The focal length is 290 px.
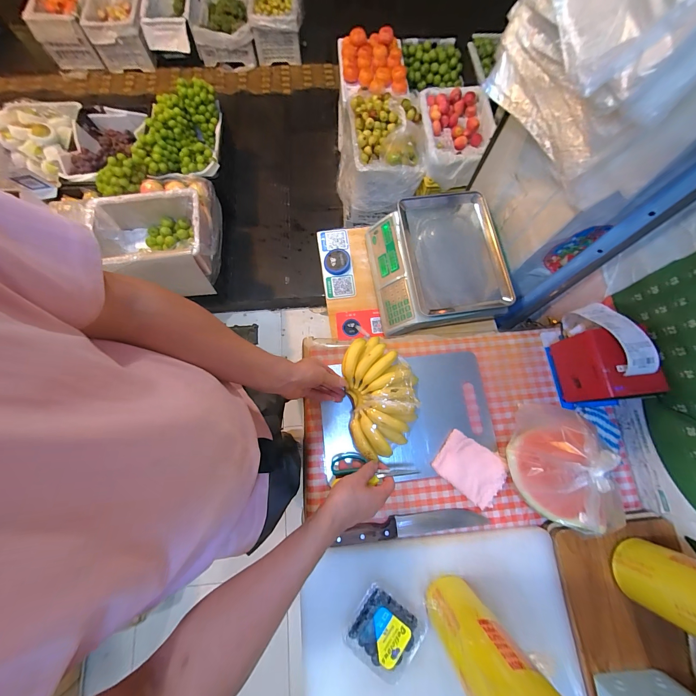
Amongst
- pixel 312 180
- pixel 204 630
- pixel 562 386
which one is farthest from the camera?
pixel 312 180

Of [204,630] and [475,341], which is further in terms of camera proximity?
[475,341]

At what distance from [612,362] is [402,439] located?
391 millimetres

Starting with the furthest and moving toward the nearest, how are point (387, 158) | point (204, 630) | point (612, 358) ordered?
point (387, 158), point (612, 358), point (204, 630)

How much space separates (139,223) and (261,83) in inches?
65.42

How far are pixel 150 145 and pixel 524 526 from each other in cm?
188.4

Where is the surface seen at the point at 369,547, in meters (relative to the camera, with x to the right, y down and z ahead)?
(0.038, 0.352, 0.520)

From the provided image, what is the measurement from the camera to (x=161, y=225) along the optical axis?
3.946 ft

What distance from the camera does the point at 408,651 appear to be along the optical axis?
0.454 m

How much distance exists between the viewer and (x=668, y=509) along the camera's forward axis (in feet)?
1.768

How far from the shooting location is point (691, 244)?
0.481 m

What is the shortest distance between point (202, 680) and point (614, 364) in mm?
710

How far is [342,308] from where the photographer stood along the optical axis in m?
0.852

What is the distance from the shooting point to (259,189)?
1.779 m

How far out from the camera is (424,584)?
48.4 cm

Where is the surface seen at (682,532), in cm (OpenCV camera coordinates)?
(58.7, 32.5, 51.8)

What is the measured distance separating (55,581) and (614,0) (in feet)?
2.348

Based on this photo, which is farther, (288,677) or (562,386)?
(288,677)

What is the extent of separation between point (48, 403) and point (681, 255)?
33.38 inches

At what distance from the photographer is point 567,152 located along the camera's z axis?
43.9 cm

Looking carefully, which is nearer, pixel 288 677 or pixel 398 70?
pixel 288 677

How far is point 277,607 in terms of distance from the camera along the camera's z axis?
0.338 metres

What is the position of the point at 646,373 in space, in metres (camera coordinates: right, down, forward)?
(0.515, 0.044, 0.508)
